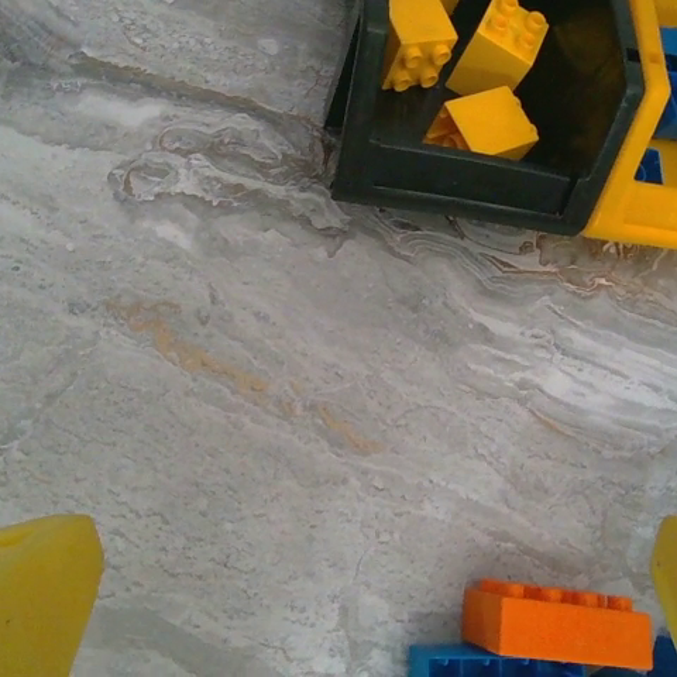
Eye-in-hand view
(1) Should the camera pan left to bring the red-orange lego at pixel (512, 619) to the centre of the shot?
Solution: No
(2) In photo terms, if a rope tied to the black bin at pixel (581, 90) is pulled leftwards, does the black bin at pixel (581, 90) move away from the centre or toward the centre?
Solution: Toward the centre
